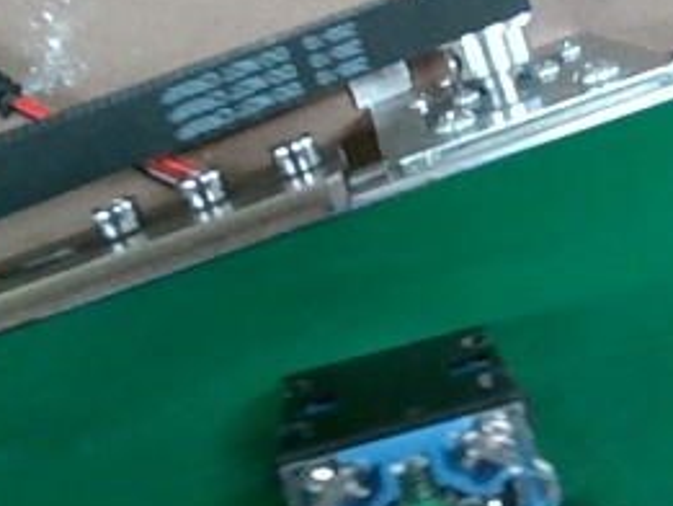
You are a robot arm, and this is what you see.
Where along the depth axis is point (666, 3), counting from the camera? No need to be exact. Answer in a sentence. It's 210 mm away.
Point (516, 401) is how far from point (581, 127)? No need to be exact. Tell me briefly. Just about 43 mm.
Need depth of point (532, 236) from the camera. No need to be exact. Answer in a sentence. Its depth is about 153 mm.
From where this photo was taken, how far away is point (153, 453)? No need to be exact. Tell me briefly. Roughly 162 mm from the viewpoint.
